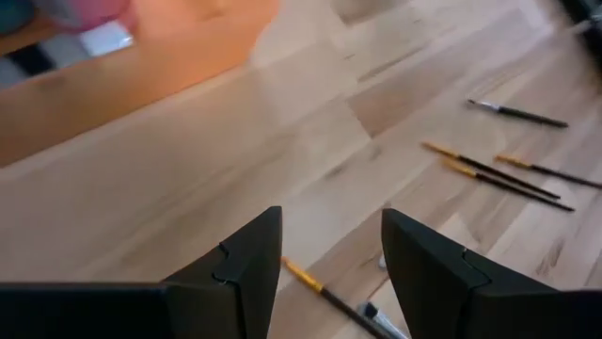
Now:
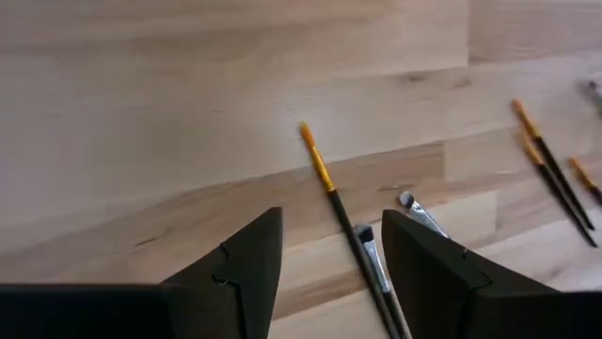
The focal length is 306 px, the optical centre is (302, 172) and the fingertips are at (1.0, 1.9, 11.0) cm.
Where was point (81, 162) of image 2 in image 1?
out of view
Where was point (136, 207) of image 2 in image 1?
out of view
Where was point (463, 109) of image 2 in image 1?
[389, 170]
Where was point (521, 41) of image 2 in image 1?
[400, 103]
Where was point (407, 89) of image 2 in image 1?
[339, 179]
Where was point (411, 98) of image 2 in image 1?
[345, 183]
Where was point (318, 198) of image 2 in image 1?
[314, 301]
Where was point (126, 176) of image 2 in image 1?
out of view
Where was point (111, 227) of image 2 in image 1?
out of view
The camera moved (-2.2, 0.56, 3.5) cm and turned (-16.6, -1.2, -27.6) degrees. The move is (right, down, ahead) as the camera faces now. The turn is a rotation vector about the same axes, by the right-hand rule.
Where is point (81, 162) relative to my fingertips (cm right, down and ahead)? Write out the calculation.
Same point in image 1: out of view, so can't triangulate
Depth by eye: about 12.6 cm
Right of the camera: about -9.3 cm
Down from the camera: about -0.4 cm
From the fingertips = (right, down, depth) - fingertips = (-9.3, -0.4, 12.6) - (1.0, 1.9, 11.0) = (-10.3, -2.3, 1.6) cm
Between the fingers? no
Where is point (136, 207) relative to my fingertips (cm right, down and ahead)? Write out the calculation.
Same point in image 1: out of view, so can't triangulate
Depth by eye: about 13.8 cm
Right of the camera = (x - centre x) * depth / focal length = (136 - 302) * 13.8 / 306 = -7.5 cm
Down from the camera = (y - centre y) * depth / focal length = (207 - 172) * 13.8 / 306 = 1.6 cm
From the fingertips = (right, down, depth) - fingertips = (-7.5, 1.6, 13.8) - (1.0, 1.9, 11.0) = (-8.5, -0.3, 2.8) cm
Between the fingers? no
